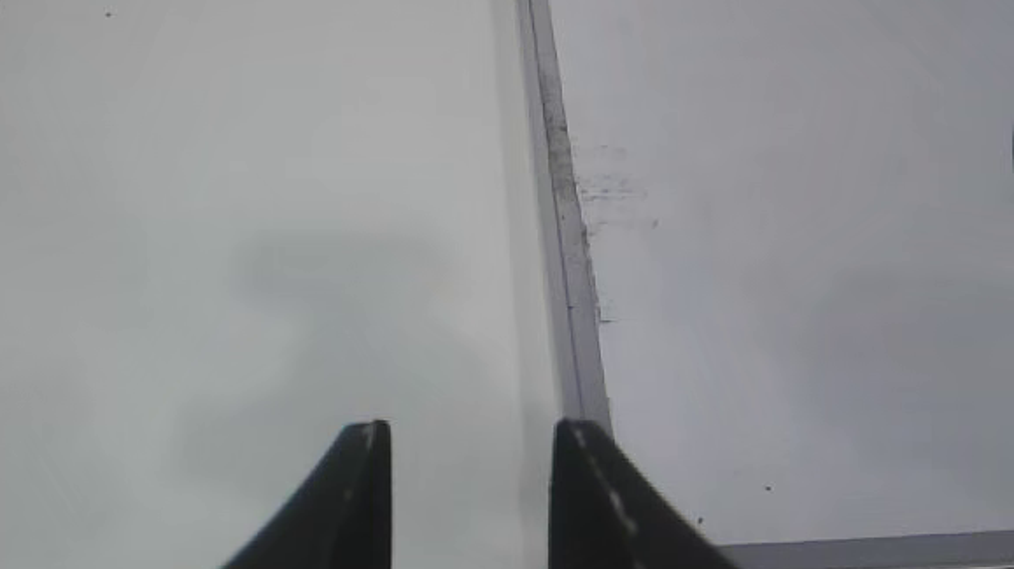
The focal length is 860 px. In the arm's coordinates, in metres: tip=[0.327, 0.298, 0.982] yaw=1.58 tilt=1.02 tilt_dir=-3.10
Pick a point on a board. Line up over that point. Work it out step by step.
Board: at (769, 216)
Where the gripper would land: below the picture
Offset right in the picture: about 0.131 m
Offset up in the picture: about 0.210 m
Picture right, in the arm's axes = (cos(yaw), sin(yaw)) = (cos(1.58), sin(1.58)) = (-0.009, 1.000)
Picture up, in the arm's axes = (-sin(yaw), cos(yaw)) = (-1.000, -0.009)
Move = offset right * picture right + offset up * picture up = 0.131 * (-0.009, 1.000) + 0.210 * (-1.000, -0.009) = (-0.211, 0.129) m
Goal = tip + move = (0.327, 0.298) + (-0.211, 0.129) = (0.116, 0.427) m
Length of the move = sqrt((-0.211)^2 + 0.129^2) = 0.247 m
Already lined up (within 0.02 m)? 0.247 >= 0.02, so no
